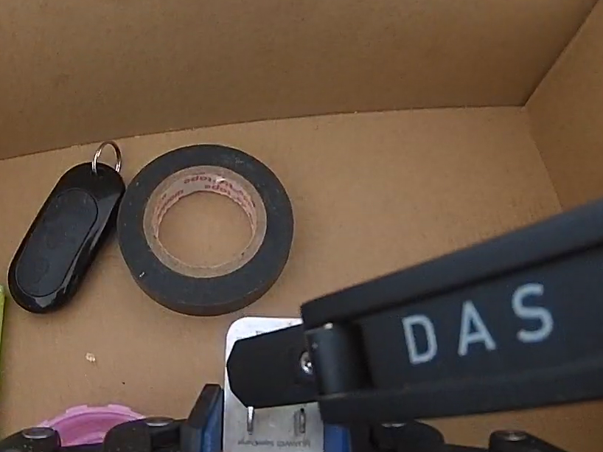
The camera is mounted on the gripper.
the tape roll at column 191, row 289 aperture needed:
7 cm.
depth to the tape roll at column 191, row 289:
20 cm.
